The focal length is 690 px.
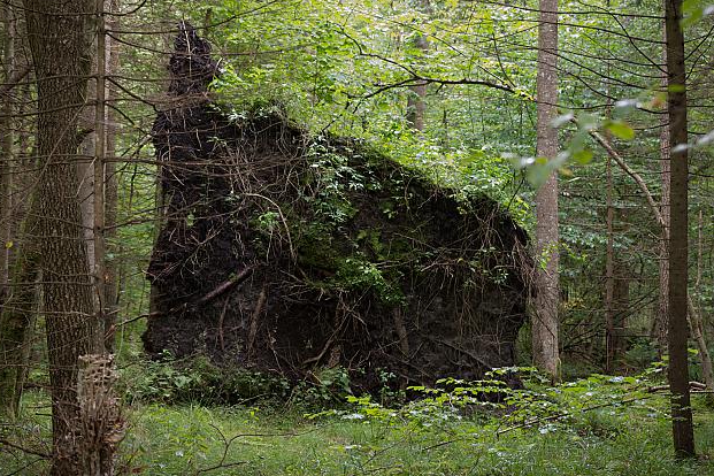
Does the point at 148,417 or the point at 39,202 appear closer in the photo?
the point at 39,202

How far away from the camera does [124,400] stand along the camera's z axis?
5.18 meters

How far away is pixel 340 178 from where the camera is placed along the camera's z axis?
12.5m

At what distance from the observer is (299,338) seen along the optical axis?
12.1 meters

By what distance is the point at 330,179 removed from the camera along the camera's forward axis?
12.2 metres

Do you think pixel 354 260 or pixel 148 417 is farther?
pixel 354 260

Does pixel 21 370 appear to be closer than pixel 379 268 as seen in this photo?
Yes

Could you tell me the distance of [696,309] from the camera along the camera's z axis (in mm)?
13611

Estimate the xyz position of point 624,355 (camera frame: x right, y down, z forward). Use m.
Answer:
(7.38, 3.24, 19.42)

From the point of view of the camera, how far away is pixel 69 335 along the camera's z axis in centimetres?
615

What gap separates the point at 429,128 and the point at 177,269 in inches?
421

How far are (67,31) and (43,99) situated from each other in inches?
27.7

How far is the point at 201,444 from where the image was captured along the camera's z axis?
816 cm

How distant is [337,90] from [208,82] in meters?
2.38

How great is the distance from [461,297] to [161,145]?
6.11 m

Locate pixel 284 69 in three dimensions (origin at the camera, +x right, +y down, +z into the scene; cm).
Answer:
(-136, -317, 1277)

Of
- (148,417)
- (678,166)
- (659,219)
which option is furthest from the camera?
(659,219)

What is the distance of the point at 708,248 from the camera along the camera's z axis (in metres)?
18.3

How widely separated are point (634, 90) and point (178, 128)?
36.8 feet

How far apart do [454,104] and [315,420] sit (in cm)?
1193

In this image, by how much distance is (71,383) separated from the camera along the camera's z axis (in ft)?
19.3

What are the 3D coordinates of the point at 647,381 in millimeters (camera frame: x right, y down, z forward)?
(4632, 2274, 11260)

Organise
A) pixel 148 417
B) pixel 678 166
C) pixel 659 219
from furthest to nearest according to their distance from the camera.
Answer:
pixel 659 219, pixel 148 417, pixel 678 166
